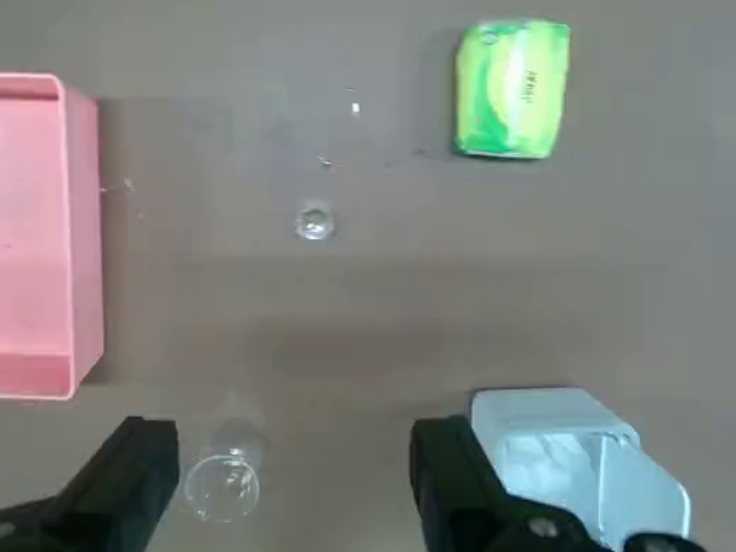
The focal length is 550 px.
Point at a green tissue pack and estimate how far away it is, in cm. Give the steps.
Location: (513, 60)
Edge pixels: (507, 156), (514, 20)
Span in pixels = sqrt((514 - 507)^2 + (156 - 20)^2) = 136 px
Physical span: about 13.5 cm
Depth = focal length * physical span / span in pixels = 550 * 13.5 / 136 = 54.6 cm
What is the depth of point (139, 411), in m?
0.663
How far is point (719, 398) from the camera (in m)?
0.671
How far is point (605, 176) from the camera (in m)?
0.625
